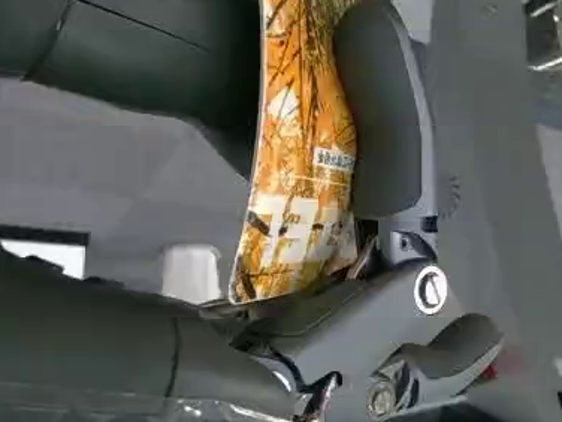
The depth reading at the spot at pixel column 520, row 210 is 1.2 m.
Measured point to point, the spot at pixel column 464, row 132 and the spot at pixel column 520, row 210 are 0.2 m apart.
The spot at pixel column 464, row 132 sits 1.2 m from the camera.
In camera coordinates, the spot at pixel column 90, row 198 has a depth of 2.4 m.
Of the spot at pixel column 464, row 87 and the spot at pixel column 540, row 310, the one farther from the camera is the spot at pixel column 464, row 87.
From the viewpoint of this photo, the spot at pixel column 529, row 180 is 1.2 m away.
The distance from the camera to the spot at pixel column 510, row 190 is 1.2 m.
